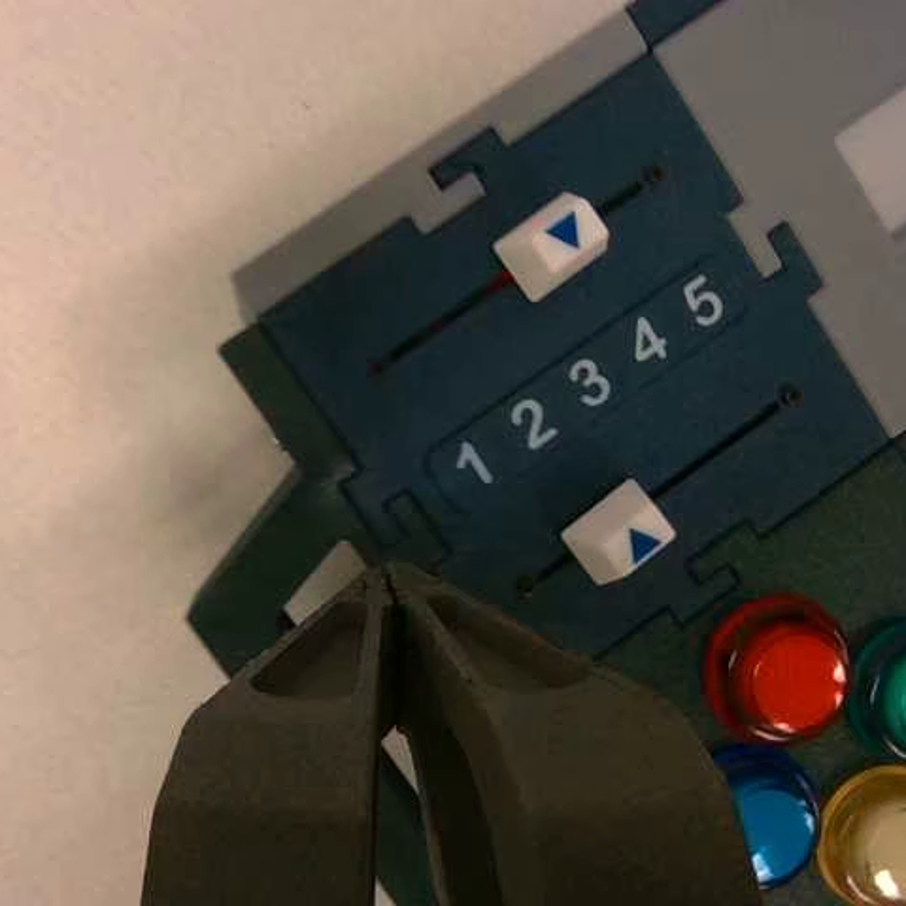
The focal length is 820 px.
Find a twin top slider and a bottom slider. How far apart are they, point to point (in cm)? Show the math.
Twin top slider: at (552, 242), depth ≈ 15.3 cm
Bottom slider: at (616, 533), depth ≈ 15.7 cm
Offset across the image ≈ 5.6 cm
Depth offset = 15.7 − 15.3 = 0.4 cm
Straight-line distance = √(offset across the image² + depth offset²) = √(5.6² + 0.4²) = 5.6 cm
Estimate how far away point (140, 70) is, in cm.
24.2
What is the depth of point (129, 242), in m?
0.245
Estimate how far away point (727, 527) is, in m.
0.174
